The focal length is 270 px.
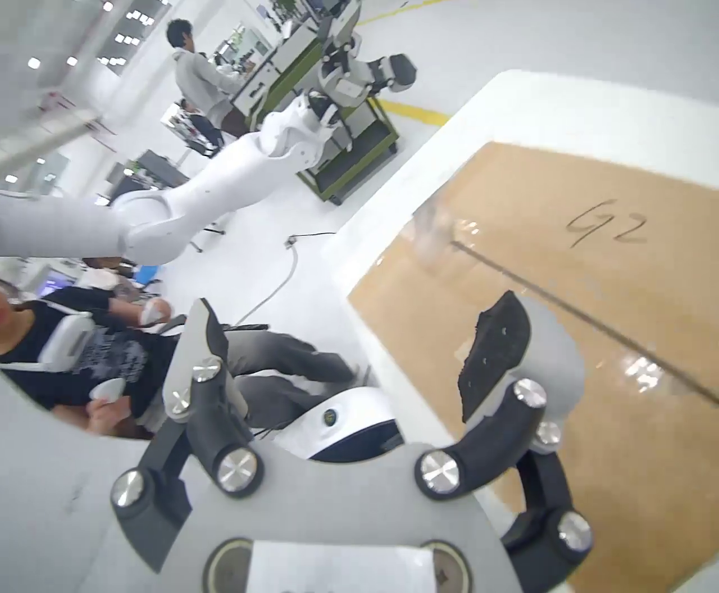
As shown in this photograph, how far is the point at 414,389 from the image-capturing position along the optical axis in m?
0.23

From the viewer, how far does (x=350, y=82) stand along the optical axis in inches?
14.67

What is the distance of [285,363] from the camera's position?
35.87 inches

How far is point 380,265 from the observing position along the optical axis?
30.7 centimetres

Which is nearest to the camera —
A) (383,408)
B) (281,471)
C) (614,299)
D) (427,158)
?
(281,471)

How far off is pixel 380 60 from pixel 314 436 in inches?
33.49

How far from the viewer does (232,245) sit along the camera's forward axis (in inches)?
113.72

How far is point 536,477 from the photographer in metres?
0.07

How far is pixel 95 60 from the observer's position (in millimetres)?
4288

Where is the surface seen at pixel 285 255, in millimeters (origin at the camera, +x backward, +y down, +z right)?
(-2123, -276, -475)

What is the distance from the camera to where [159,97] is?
4633 mm

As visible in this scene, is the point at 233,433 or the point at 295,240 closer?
the point at 233,433

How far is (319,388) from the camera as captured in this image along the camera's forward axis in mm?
1106

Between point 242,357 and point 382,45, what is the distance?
383.6 cm

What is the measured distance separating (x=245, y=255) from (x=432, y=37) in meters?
2.66

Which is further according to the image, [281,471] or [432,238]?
[432,238]

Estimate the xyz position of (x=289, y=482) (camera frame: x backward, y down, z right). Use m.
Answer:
(-0.057, 0.041, -0.012)

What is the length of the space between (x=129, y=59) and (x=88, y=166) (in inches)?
81.76

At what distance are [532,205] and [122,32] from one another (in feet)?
23.69

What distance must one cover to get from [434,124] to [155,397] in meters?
2.02

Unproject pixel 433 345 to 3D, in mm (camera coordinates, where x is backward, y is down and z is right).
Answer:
(-227, 47, 75)

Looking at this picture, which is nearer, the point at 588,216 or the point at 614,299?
the point at 614,299

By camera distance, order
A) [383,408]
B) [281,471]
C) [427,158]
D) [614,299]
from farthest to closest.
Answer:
[383,408] → [427,158] → [614,299] → [281,471]
